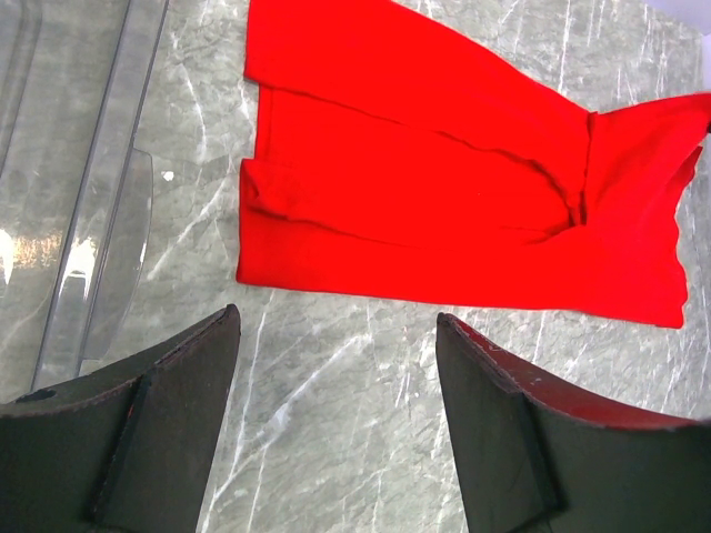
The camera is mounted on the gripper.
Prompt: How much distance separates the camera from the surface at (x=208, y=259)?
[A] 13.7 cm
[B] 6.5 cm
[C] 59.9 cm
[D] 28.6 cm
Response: [D] 28.6 cm

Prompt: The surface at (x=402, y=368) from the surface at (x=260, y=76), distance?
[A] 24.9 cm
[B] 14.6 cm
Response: [A] 24.9 cm

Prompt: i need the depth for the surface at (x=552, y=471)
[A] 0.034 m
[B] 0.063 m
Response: [B] 0.063 m

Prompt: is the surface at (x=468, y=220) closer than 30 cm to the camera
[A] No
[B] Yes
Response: [A] No

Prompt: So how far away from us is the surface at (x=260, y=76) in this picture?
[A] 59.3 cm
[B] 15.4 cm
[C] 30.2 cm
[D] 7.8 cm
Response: [C] 30.2 cm

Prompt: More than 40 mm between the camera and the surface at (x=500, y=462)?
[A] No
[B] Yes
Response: [B] Yes

